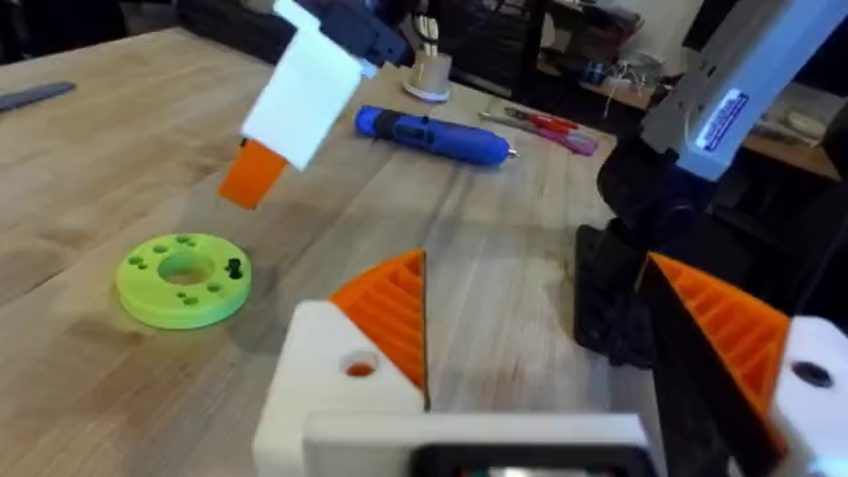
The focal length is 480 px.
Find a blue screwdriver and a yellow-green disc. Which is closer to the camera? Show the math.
Blue screwdriver: pixel (431, 135), depth: about 63.1 cm
Yellow-green disc: pixel (184, 277), depth: about 36.9 cm
Comparison: 36.9 < 63.1
Answer: yellow-green disc
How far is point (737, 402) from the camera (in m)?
0.11
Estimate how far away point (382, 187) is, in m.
0.55
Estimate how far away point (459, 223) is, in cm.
53.1
